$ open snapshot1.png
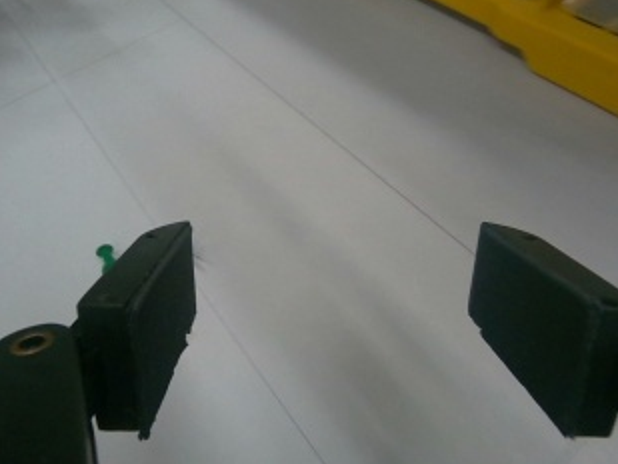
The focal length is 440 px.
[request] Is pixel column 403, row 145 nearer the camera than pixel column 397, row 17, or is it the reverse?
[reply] Pixel column 403, row 145 sits closer.
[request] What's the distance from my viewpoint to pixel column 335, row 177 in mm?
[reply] Roughly 203mm from the viewpoint.
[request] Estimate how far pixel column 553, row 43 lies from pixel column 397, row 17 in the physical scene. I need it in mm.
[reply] They're about 94mm apart.
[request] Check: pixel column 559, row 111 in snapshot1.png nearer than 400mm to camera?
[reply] Yes.
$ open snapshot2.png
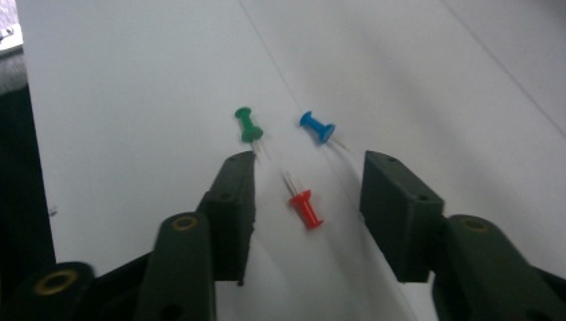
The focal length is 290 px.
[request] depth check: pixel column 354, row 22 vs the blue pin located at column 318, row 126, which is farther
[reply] I think pixel column 354, row 22.
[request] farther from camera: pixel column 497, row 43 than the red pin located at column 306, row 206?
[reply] Yes.
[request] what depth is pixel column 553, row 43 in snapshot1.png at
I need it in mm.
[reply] I'd say 206mm.
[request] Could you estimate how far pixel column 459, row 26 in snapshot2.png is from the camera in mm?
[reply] Depth: 141mm.
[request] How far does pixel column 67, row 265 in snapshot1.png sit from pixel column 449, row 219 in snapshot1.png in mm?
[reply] Close to 167mm.
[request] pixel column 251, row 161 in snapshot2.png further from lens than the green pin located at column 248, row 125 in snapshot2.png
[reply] No.
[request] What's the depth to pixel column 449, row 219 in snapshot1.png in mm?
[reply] Depth: 186mm.
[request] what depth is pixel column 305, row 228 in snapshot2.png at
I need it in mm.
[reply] It's roughly 111mm from the lens.
